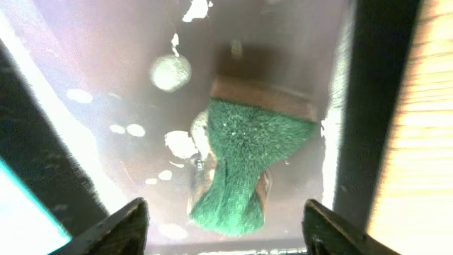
Prompt: Tell me if the tool tip is pointed at the green sponge near (257, 134) with no more than 1 centimeter of miss. True or false?
Response: false

Prompt: Is the green sponge near (257, 134) beyond where the jaws end up after a 7 centimeters advance along their pointing direction? True or false?
Response: false

